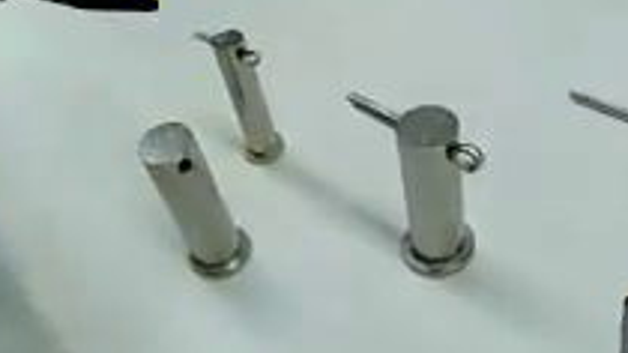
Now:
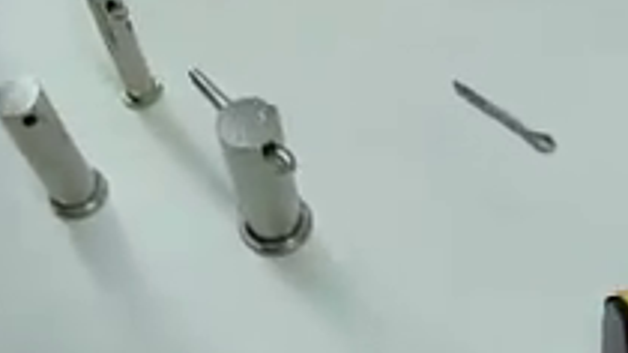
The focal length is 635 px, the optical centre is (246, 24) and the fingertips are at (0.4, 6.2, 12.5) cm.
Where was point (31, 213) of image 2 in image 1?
[175, 274]
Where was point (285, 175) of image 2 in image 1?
[465, 178]
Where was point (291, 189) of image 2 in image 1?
[458, 204]
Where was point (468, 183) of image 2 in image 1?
[608, 179]
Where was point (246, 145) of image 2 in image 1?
[429, 148]
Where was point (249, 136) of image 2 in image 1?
[431, 139]
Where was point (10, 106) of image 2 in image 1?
[161, 151]
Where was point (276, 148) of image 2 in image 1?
[458, 149]
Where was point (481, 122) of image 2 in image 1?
[603, 123]
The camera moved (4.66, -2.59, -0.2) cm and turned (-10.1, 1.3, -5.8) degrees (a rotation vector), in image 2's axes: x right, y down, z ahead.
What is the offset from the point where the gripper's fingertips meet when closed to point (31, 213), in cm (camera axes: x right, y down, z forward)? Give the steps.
Match in image 1: (175, 274)
Lens distortion: too large to triangulate
Estimated depth: about 24.9 cm
Right of the camera: about -9.1 cm
Down from the camera: about 8.0 cm
Offset = (right, down, depth) - fingertips = (-9.1, 8.0, 24.9) - (0.4, 6.2, 12.5) = (-9.5, 1.8, 12.4) cm
Between the fingers? no
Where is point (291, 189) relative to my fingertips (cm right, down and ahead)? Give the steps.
Match in image 1: (458, 204)
Lens distortion: too large to triangulate
Estimated depth: about 20.2 cm
Right of the camera: about 1.5 cm
Down from the camera: about 5.4 cm
Offset = (right, down, depth) - fingertips = (1.5, 5.4, 20.2) - (0.4, 6.2, 12.5) = (1.1, -0.8, 7.7) cm
Between the fingers? no
